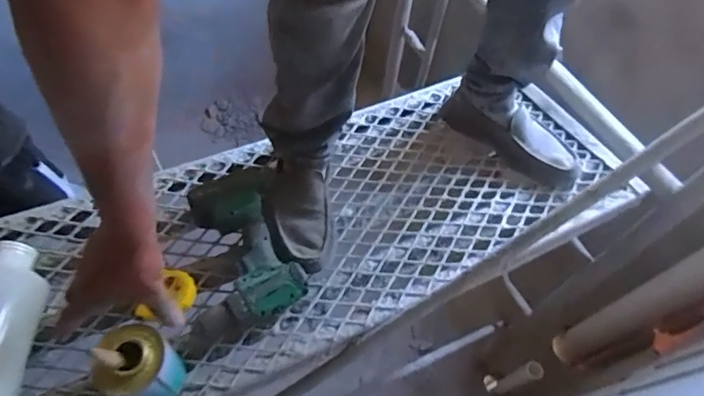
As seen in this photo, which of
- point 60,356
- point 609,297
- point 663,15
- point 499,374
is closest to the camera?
point 60,356

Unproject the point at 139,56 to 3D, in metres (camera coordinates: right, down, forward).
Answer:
(-0.144, -0.096, 0.318)

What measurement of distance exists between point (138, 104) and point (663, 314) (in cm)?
190.8

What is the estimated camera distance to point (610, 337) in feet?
6.084

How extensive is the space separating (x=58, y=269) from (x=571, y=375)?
5.951 feet

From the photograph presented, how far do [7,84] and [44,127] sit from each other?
153 millimetres

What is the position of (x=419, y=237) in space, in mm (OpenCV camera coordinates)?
(108, 62, 784)

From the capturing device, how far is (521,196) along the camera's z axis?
834 millimetres

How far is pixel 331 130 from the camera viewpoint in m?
0.693

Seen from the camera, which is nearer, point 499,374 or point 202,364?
point 202,364

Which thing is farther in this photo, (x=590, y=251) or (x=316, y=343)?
(x=590, y=251)

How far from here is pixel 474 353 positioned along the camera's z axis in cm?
186.3

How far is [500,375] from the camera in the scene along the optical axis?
181.9 centimetres

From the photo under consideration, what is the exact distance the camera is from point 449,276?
2.413 ft

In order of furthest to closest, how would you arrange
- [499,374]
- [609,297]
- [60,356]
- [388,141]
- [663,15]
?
[499,374], [609,297], [663,15], [388,141], [60,356]

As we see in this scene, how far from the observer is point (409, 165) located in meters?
0.875

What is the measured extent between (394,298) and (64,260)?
0.493m

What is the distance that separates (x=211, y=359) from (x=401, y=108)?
56.8 centimetres

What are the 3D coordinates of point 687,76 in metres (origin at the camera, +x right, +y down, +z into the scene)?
(0.883, -0.322, 1.294)

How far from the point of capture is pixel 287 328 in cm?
69.5

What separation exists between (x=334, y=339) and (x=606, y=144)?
59.8 cm

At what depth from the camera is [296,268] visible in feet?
2.227

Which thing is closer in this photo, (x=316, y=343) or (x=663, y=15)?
(x=316, y=343)
